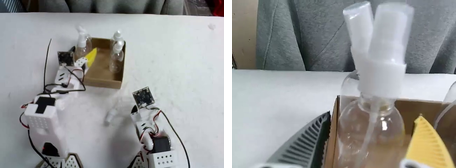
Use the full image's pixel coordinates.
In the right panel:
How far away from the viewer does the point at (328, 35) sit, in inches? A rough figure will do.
12 in
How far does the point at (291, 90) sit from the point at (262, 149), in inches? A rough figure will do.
5 in
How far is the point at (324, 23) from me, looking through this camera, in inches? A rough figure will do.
12 in
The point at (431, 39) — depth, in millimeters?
335 mm
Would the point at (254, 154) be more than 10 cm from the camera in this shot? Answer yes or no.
yes
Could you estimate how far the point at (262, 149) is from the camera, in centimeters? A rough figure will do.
19 cm
